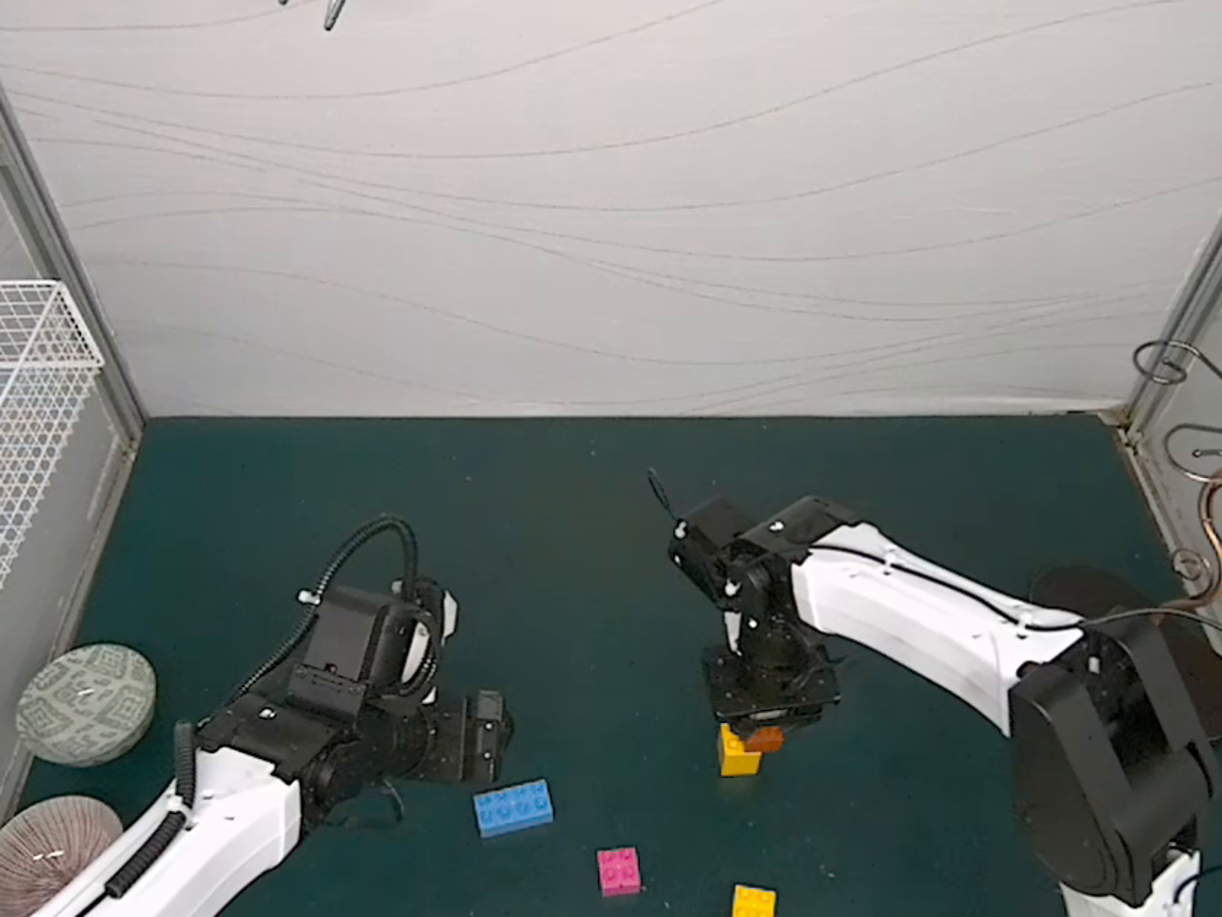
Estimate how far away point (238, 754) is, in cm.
58.2
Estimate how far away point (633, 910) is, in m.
0.876
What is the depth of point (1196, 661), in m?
1.017
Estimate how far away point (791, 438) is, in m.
1.236
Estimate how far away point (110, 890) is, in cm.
47.9
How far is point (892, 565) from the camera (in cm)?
64.5
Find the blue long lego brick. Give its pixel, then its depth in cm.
(503, 811), 91.6 cm
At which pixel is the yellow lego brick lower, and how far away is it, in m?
(753, 911), 0.835 m
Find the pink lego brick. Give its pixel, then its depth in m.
(620, 867), 0.881 m
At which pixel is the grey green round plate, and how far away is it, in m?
(81, 706), 0.977 m
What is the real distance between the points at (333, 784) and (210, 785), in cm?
7.3
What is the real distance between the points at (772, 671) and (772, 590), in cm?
11.1
